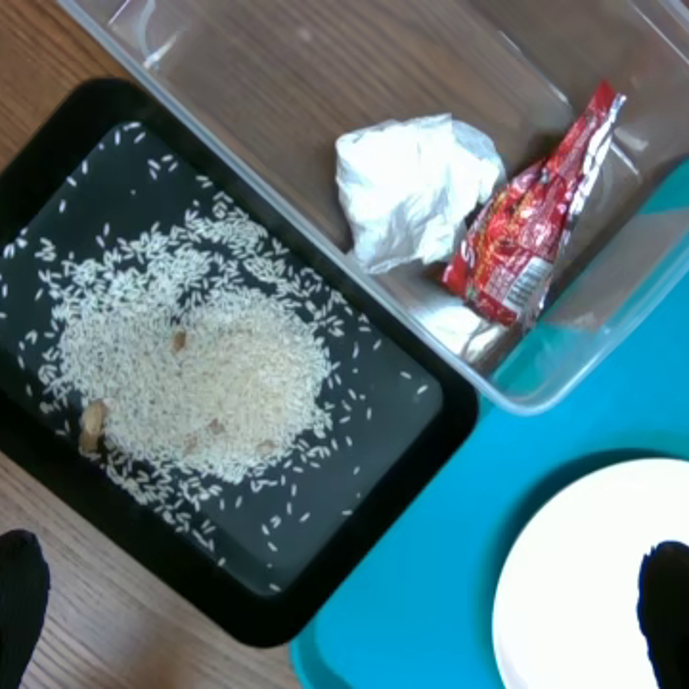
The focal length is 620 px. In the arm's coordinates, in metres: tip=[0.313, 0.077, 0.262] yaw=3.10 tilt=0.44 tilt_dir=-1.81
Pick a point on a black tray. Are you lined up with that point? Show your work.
Black tray: pixel (261, 594)
Where the gripper would land: (304, 393)
Error right in the image ≈ -0.025 m
Error up in the image ≈ -0.118 m
Image right, in the arm's axes = (cos(yaw), sin(yaw)) = (cos(3.10), sin(3.10)) = (-0.999, 0.042)
Image up, in the arm's axes = (-sin(yaw), cos(yaw)) = (-0.042, -0.999)
Move = error right * image right + error up * image up = -0.025 * (-0.999, 0.042) + (-0.118) * (-0.042, -0.999) = (0.030, 0.117) m
Goal = tip + move = (0.313, 0.077) + (0.030, 0.117) = (0.343, 0.194) m
Distance to move = sqrt(0.030^2 + 0.117^2) = 0.121 m
Lined up (within 0.02 m)? 0.121 >= 0.02, so no
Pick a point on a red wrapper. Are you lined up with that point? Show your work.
Red wrapper: pixel (500, 268)
Where the gripper would land: (304, 393)
Error right in the image ≈ 0.105 m
Error up in the image ≈ 0.071 m
Image right, in the arm's axes = (cos(yaw), sin(yaw)) = (cos(3.10), sin(3.10)) = (-0.999, 0.042)
Image up, in the arm's axes = (-sin(yaw), cos(yaw)) = (-0.042, -0.999)
Move = error right * image right + error up * image up = 0.105 * (-0.999, 0.042) + 0.071 * (-0.042, -0.999) = (-0.108, -0.067) m
Goal = tip + move = (0.313, 0.077) + (-0.108, -0.067) = (0.205, 0.010) m
Distance to move = sqrt((-0.108)^2 + (-0.067)^2) = 0.127 m
Lined up (within 0.02 m)? 0.127 >= 0.02, so no
